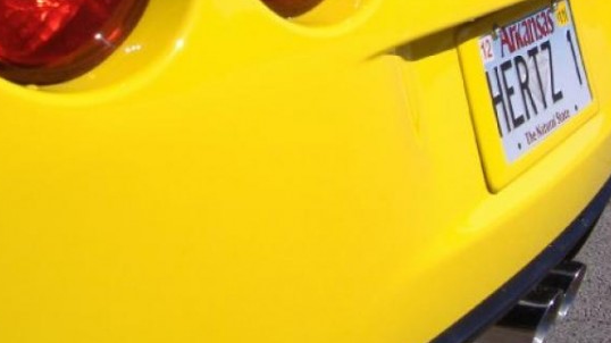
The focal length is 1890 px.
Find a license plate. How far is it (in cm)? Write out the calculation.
Pixel: (534, 77)
Edges: (521, 157), (546, 7)
Size in pixels = √((546 − 521)² + (157 − 7)²) = 152 px
Actual size ≈ 14.3 cm
Distance from the camera = focal length × actual size ÷ size in pixels = 1890 × 14.3 ÷ 152 = 177.8 cm
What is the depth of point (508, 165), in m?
1.710
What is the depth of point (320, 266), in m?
1.457
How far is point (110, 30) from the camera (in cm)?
136.6
